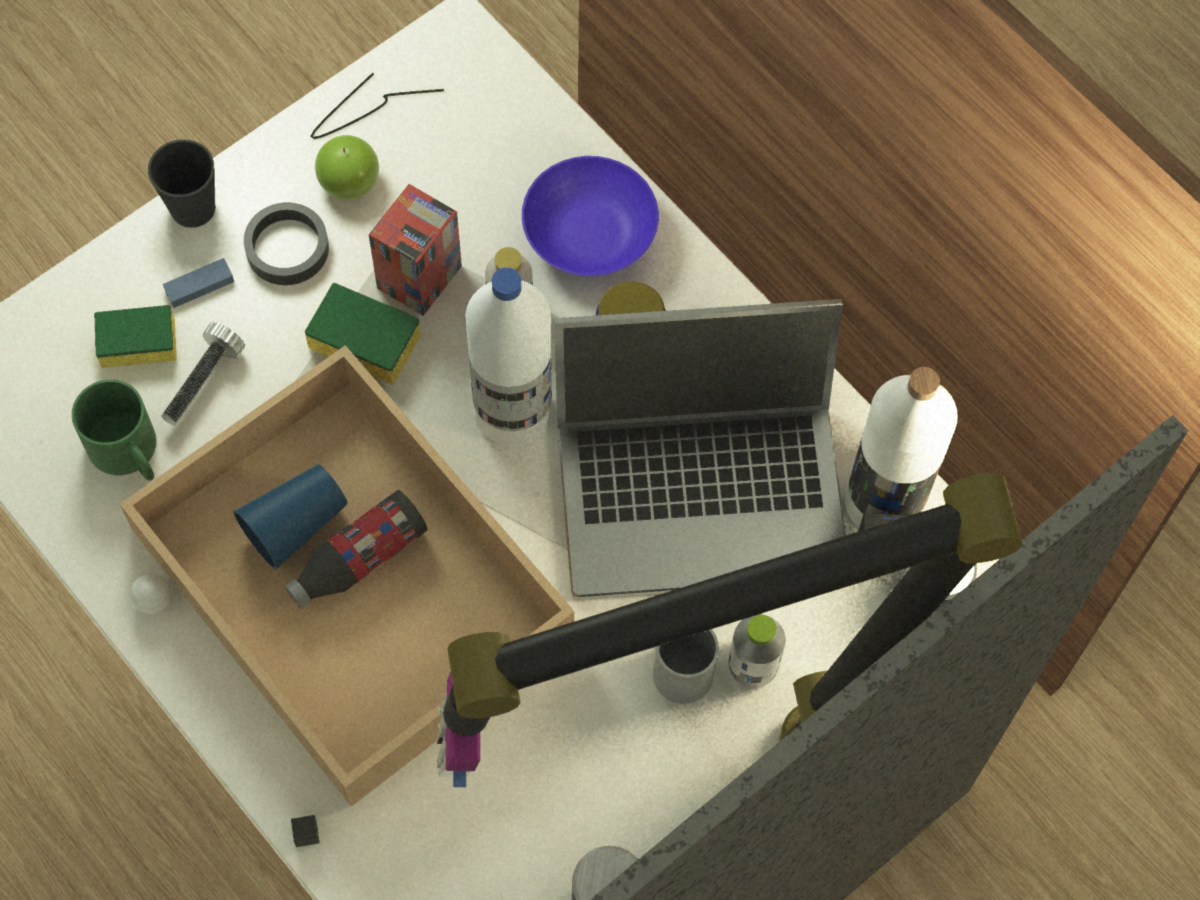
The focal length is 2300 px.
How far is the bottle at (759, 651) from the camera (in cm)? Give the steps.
True size ≈ 5.4 cm
Edge pixels: (731, 645), (781, 656)
Size in pixels = √((781 - 731)² + (656 - 645)²) = 51 px
Depth = focal length · true size / size in pixels = 2300 · 5.4 / 51 = 243.5 cm
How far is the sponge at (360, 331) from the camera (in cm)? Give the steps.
True size ≈ 11.9 cm
Edge pixels: (315, 312), (410, 353)
Size in pixels = √((410 - 315)² + (353 - 312)²) = 103 px
Depth = focal length · true size / size in pixels = 2300 · 11.9 / 103 = 265.7 cm
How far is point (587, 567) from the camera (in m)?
2.497
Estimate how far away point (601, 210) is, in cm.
268.6
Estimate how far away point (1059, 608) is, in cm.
238.2
